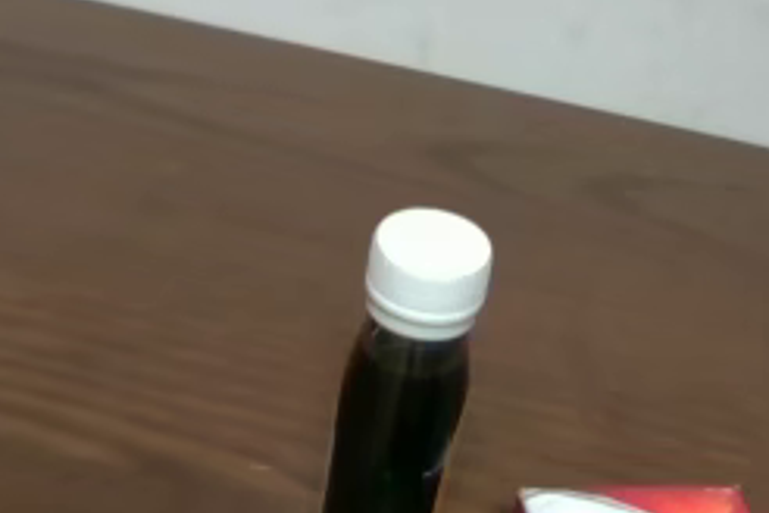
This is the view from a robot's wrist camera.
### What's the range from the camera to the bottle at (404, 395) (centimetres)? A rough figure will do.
25

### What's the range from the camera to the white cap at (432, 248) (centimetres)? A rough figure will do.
24

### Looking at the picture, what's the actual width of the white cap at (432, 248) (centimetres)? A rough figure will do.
3

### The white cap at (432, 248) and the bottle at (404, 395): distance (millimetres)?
39

